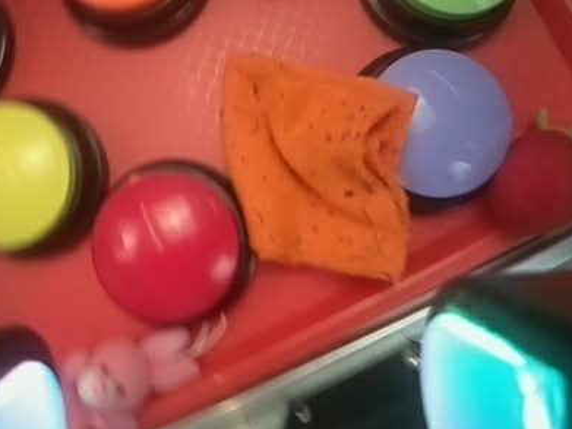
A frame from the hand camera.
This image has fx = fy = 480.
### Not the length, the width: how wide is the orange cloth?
roughly 8.4 cm

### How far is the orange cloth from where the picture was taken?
roughly 22.9 cm

